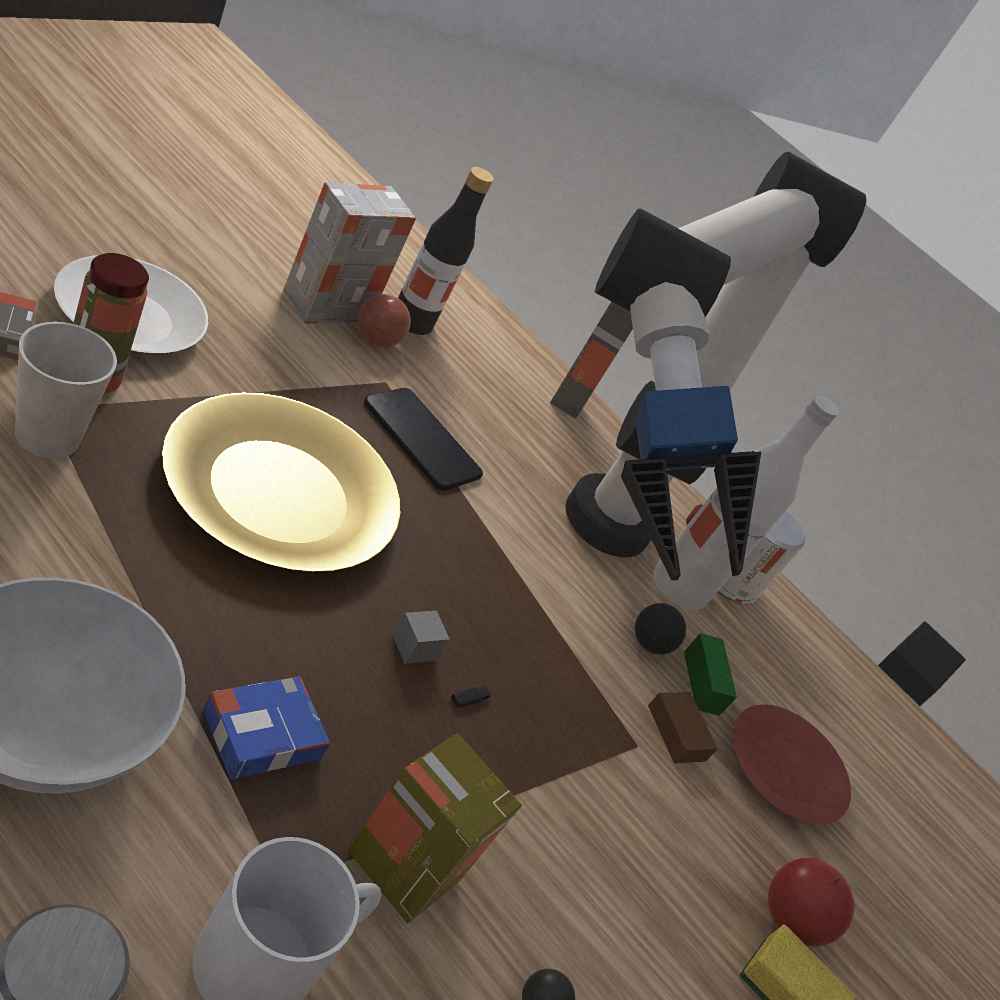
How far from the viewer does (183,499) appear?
1137mm

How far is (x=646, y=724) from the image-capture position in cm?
122.7

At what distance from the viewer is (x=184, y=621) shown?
106.5 cm

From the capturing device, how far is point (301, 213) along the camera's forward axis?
1636 millimetres

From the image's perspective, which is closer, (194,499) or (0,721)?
(0,721)

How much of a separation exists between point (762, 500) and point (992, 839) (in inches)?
18.84

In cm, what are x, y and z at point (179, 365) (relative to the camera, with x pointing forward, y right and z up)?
(130.6, -35.7, 15.0)

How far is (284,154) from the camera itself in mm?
1729

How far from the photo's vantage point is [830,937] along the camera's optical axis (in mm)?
1073

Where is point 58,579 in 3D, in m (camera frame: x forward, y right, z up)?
(0.952, -0.359, -0.065)

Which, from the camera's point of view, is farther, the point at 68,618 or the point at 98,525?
the point at 98,525

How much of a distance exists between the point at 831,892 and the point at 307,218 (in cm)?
109.8

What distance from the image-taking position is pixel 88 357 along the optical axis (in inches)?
44.38

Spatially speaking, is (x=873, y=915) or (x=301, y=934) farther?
(x=873, y=915)

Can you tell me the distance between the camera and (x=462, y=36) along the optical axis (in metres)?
4.612

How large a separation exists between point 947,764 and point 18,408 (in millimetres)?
1104

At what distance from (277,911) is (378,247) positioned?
2.669 ft
